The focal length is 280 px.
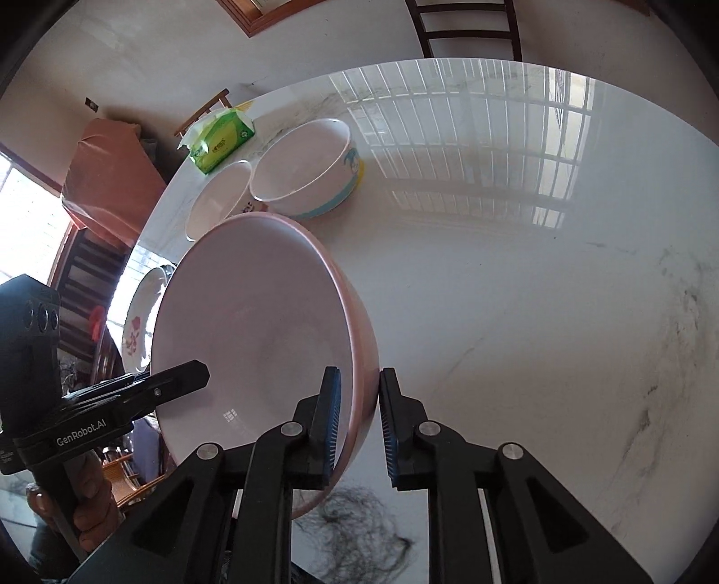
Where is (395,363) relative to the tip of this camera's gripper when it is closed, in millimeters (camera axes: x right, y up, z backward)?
(25, -5, -65)

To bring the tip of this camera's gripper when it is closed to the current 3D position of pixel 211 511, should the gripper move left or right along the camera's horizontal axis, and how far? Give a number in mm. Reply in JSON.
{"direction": "left", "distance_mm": 38}

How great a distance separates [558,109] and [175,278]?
42.2 cm

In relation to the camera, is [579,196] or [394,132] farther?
[394,132]

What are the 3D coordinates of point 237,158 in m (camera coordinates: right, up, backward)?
(-0.221, 0.265, -0.414)

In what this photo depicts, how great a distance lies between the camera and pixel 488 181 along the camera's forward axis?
0.21 meters

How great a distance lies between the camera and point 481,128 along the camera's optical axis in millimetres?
232

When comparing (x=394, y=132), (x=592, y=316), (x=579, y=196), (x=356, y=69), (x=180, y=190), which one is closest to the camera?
(x=592, y=316)

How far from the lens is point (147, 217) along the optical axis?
1.60 metres

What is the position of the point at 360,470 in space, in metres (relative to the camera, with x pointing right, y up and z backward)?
(0.001, -0.121, -0.176)

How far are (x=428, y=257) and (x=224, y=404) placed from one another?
0.18m

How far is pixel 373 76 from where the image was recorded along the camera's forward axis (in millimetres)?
348

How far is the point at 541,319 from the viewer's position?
16.1 cm

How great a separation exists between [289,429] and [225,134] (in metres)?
0.53

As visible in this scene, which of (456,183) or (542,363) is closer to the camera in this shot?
(542,363)

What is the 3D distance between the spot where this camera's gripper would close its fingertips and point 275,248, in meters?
0.09

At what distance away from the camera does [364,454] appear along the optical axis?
180 mm

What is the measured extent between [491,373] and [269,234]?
0.16 m

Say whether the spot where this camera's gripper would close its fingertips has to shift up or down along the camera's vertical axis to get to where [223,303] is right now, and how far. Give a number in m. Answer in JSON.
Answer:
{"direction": "up", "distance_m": 0.038}

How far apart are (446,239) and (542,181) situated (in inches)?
4.42

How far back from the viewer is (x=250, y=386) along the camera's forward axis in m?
0.17

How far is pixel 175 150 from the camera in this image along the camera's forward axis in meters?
1.60

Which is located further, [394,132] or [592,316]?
[394,132]

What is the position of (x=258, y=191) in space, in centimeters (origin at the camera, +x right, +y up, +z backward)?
(-9.9, 11.2, -24.3)

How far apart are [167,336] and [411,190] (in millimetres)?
237

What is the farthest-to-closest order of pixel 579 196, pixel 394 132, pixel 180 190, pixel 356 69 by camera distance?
pixel 180 190 → pixel 356 69 → pixel 394 132 → pixel 579 196

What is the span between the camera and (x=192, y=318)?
0.17 metres
